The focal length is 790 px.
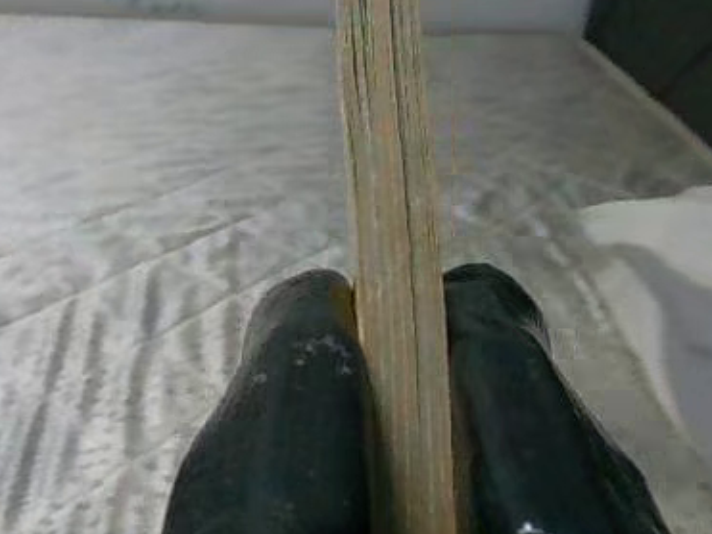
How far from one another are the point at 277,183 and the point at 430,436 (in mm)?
815

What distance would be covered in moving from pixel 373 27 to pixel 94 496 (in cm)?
48.5

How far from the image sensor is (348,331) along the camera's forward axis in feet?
0.25

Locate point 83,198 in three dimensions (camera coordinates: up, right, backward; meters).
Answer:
(0.071, -0.286, -0.811)

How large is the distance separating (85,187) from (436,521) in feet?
2.71

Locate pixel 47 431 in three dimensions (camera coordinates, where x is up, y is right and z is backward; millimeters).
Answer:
(-116, -219, -548)

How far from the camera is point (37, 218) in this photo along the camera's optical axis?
2.535 feet

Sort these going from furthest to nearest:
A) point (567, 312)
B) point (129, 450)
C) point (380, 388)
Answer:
point (567, 312) > point (129, 450) > point (380, 388)

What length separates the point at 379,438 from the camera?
7.0 cm

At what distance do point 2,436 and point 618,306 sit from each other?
502 millimetres

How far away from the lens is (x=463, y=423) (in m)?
0.07

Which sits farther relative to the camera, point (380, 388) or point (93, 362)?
point (93, 362)

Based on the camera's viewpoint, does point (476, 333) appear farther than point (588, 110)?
No

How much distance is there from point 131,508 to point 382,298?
18.78 inches

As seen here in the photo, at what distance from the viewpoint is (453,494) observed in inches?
2.63

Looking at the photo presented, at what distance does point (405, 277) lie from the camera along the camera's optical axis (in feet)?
0.25

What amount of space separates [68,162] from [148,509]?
49.7 centimetres

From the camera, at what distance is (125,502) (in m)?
0.51

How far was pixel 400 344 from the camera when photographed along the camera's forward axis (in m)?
0.07

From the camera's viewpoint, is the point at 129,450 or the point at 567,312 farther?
the point at 567,312

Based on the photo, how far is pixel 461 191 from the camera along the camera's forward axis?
898 millimetres

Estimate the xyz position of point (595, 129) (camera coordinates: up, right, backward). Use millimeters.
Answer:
(186, 323, -1068)

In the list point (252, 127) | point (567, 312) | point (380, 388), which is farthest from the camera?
point (252, 127)
